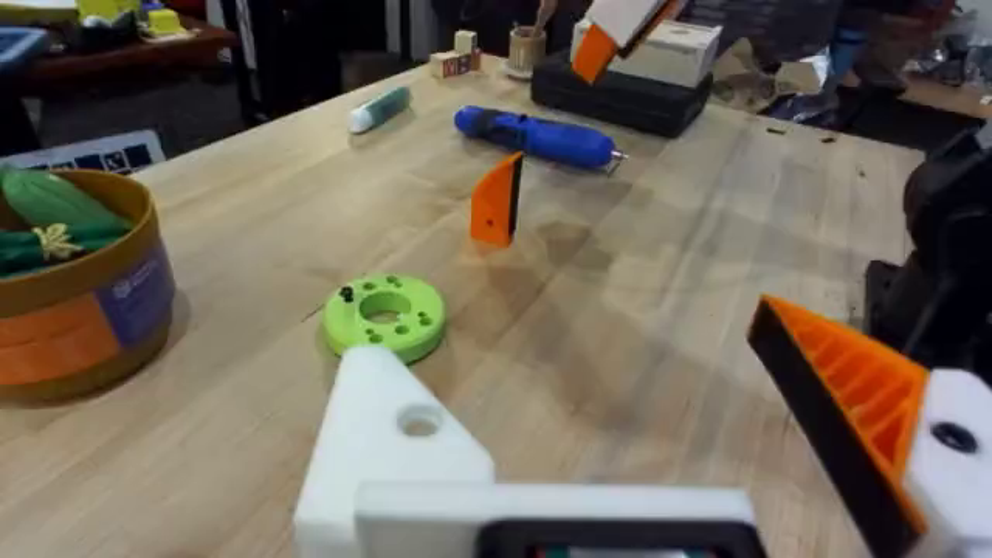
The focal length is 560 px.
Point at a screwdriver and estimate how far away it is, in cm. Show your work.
Position in the image: (569, 144)
Edges: (454, 117), (625, 157)
Size in the image = sqrt((625 - 454)**2 + (157 - 117)**2) = 176 px
True size ~ 22.1 cm
Depth = focal length * true size / size in the image = 560 * 22.1 / 176 = 70.3 cm
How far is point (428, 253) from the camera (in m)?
0.513
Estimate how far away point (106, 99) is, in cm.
312.0
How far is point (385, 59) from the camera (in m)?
2.519
